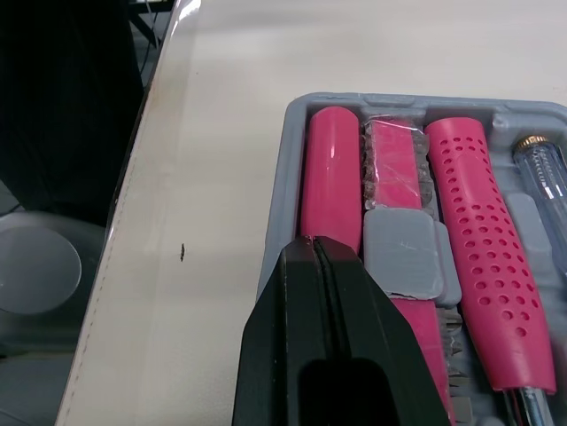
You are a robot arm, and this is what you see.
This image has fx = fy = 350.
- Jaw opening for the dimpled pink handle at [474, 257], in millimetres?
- Roughly 21 mm.
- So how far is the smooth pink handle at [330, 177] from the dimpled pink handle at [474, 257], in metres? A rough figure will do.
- My estimate is 0.05 m.
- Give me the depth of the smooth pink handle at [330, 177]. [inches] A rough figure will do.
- I'd say 5 in.
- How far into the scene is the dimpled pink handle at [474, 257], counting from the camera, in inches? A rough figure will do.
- Roughly 4 in from the viewpoint.
